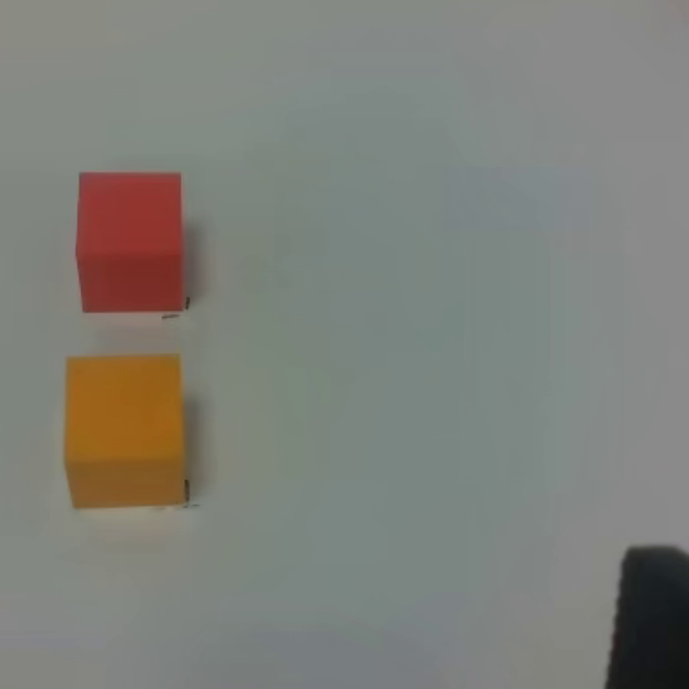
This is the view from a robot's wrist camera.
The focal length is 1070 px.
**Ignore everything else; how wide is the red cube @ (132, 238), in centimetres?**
4.1 centimetres.

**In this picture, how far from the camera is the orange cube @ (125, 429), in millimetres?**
364 millimetres.

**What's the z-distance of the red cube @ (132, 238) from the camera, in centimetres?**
41.2 centimetres.

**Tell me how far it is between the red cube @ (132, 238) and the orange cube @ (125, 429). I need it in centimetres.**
8.5 centimetres.

